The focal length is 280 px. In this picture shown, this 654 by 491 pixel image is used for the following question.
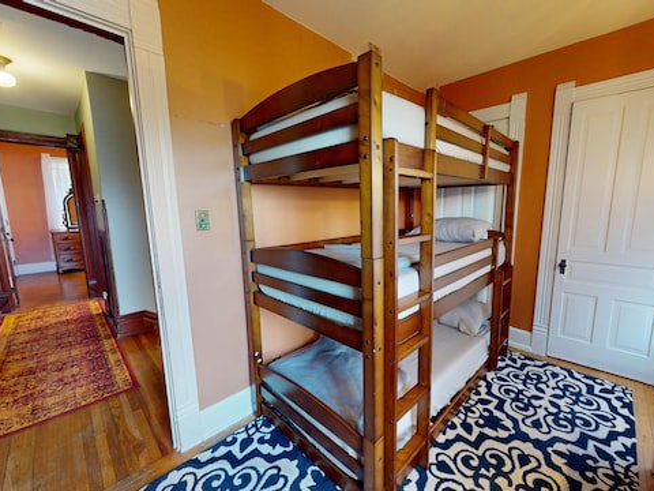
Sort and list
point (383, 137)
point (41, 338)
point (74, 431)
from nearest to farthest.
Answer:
1. point (383, 137)
2. point (74, 431)
3. point (41, 338)

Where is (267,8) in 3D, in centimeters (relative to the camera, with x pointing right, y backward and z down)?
(-36, -180, -149)

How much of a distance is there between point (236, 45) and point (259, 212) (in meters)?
0.97

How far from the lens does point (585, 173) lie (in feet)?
6.83

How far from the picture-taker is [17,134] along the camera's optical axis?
12.5 feet

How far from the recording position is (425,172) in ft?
3.82

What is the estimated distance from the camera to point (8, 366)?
264cm

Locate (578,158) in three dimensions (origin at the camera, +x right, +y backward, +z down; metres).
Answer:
(2.03, -2.10, -0.69)

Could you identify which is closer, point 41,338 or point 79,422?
point 79,422

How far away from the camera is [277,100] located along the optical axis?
131 cm

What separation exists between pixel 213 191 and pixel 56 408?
1.91 m

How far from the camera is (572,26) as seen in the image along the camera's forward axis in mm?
1847

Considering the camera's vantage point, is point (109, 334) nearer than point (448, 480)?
No

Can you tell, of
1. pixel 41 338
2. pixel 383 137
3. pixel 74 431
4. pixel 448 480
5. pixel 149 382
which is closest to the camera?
pixel 383 137

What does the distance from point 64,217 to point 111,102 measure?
482 centimetres

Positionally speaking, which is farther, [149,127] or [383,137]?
[149,127]

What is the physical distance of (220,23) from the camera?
1610 millimetres

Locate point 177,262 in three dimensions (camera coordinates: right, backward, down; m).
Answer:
(-0.79, -1.58, 0.09)

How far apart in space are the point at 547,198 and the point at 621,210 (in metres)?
0.48

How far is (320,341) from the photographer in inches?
85.3

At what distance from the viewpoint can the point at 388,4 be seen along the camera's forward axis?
5.74ft

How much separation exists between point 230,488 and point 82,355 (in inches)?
89.0

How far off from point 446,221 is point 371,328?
4.84ft
